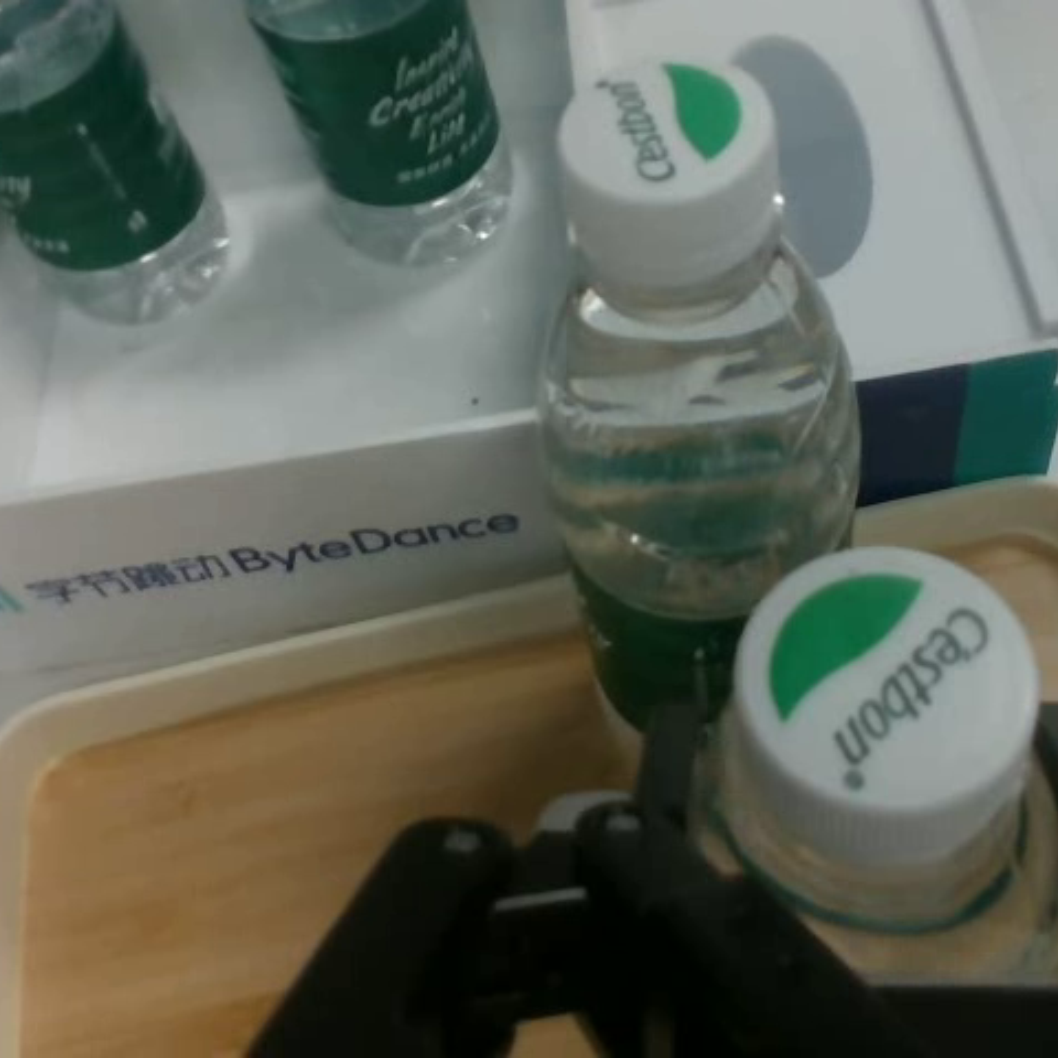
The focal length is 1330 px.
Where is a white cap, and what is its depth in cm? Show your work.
Location: (668, 164)
Edges: (667, 65), (667, 287)
Size in the image = 287 − 65 = 222 px
True size ≈ 3.2 cm
Depth = focal length × true size / size in the image = 1330 × 3.2 / 222 = 19.2 cm
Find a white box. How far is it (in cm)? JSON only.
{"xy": [336, 408], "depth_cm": 41.7}
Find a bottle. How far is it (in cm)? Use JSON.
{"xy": [47, 104], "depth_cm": 36.7}
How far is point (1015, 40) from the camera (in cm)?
46.5
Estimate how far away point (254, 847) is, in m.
0.343
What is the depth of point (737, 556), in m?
0.243
